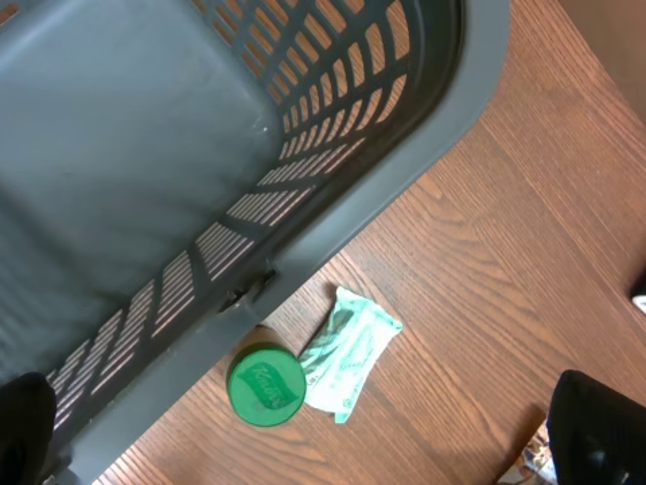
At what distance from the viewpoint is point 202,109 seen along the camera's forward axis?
410 mm

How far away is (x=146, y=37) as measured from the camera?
1.290 feet

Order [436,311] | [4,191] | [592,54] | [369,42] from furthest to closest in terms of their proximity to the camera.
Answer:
[592,54]
[436,311]
[4,191]
[369,42]

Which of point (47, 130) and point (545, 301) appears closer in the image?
point (47, 130)

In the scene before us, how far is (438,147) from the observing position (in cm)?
17.5

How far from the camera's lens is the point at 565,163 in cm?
52.6

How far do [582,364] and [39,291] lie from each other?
59.6 cm

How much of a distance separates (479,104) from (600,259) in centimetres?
45.6

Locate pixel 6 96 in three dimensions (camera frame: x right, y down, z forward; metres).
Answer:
(-0.282, -0.130, 0.364)

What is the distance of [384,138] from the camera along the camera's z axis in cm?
18.2

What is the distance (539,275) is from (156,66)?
1.533ft

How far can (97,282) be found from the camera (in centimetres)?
39.1

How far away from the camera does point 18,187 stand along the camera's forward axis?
370 mm

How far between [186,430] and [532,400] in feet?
1.281

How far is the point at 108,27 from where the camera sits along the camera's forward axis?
38.4cm

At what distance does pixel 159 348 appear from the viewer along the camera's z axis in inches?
6.63

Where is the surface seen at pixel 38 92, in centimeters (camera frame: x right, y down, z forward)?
(-25.6, -13.5, 37.1)

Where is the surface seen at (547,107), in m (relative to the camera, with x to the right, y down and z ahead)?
(0.255, -0.155, 0.518)

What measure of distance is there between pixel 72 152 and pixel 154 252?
117 mm

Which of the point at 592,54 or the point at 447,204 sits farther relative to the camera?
the point at 592,54

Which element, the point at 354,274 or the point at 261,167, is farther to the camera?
the point at 354,274

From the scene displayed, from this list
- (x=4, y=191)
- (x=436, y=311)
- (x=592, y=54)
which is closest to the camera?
(x=4, y=191)

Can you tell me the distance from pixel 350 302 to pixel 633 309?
36.3 centimetres
